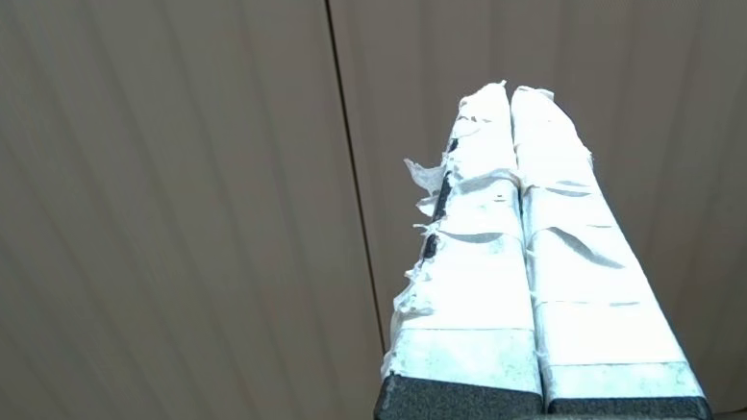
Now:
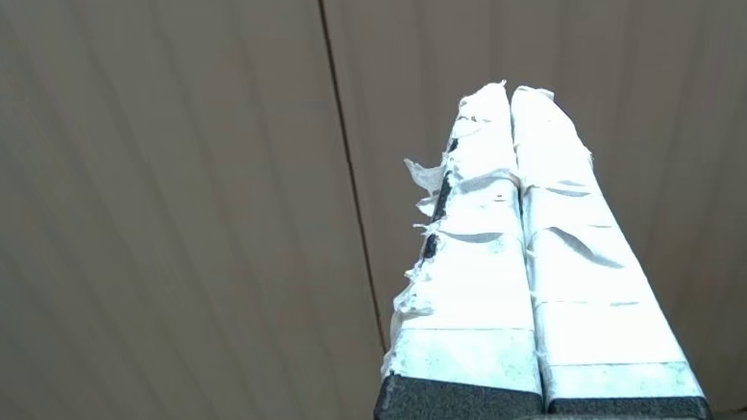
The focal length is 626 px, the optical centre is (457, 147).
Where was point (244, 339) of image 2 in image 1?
[241, 329]
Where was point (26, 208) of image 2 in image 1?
[21, 186]
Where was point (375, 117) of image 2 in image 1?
[376, 92]
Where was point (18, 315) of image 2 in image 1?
[11, 302]
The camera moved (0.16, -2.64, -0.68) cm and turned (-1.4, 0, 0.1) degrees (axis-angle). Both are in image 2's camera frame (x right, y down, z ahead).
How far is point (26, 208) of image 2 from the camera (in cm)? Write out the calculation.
In image 1: (21, 186)
Lens distortion: small
Corrected for the turn = (21, 186) rotated by (1.4, 0, -0.1) degrees = (22, 171)
Parallax in y = 171 - 208 = -37 px
Pixels from centre = 171 - 147 = 24 px
Depth = (focal length * move down - pixels from centre * move ahead) / parallax = (626 * (-2.64) - 24 * (-0.68)) / (-37) = (-1652.64 - (-16.32)) / (-37) = -1636.32 / (-37) = 44.2 cm
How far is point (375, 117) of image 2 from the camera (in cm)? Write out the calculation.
In image 1: (376, 92)
Lens distortion: small
Corrected for the turn = (376, 92) rotated by (1.4, 0, -0.1) degrees = (376, 77)
Parallax in y = 77 - 117 = -40 px
Pixels from centre = 77 - 147 = -70 px
Depth = (focal length * move down - pixels from centre * move ahead) / parallax = (626 * (-2.64) - (-70) * (-0.68)) / (-40) = (-1652.64 - 47.6) / (-40) = -1700.24 / (-40) = 42.5 cm
